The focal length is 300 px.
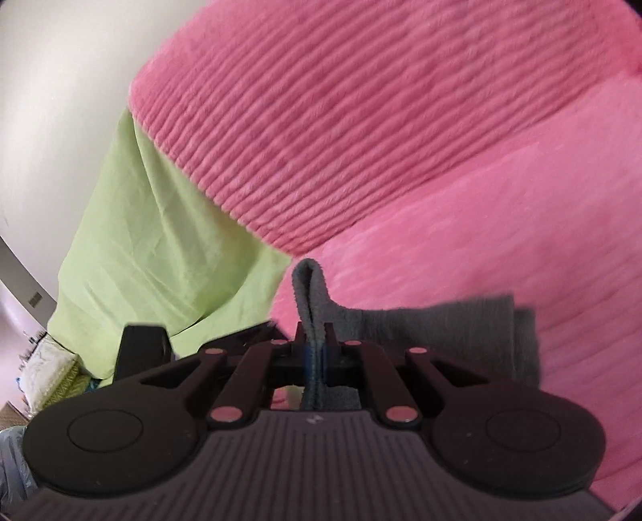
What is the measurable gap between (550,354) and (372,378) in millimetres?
150

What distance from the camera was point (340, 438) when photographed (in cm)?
5.1

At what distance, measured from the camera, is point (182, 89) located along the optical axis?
34.4 cm

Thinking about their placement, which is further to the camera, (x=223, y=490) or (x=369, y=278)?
(x=369, y=278)

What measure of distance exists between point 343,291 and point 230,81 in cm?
30.4

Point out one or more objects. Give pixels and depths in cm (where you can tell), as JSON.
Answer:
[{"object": "blanket", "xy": [441, 140], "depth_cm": 33.0}, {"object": "pale wall", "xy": [52, 80]}]

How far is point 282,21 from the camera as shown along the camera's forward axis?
0.27 m

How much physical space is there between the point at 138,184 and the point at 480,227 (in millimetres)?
575

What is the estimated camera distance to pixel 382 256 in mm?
329

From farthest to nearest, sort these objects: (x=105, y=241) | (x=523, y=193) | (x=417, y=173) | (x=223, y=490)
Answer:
(x=105, y=241), (x=417, y=173), (x=523, y=193), (x=223, y=490)

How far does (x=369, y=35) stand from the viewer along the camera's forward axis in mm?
263

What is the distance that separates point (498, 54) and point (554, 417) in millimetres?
383

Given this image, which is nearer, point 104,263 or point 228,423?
point 228,423

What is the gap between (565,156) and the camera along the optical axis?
0.760 ft

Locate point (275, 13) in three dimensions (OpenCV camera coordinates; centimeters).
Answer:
(-6.0, -30.6, 26.4)

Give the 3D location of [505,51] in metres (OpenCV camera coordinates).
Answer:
(0.217, -0.258, 0.242)

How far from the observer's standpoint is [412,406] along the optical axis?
0.06 metres

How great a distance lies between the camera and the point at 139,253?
0.59 m
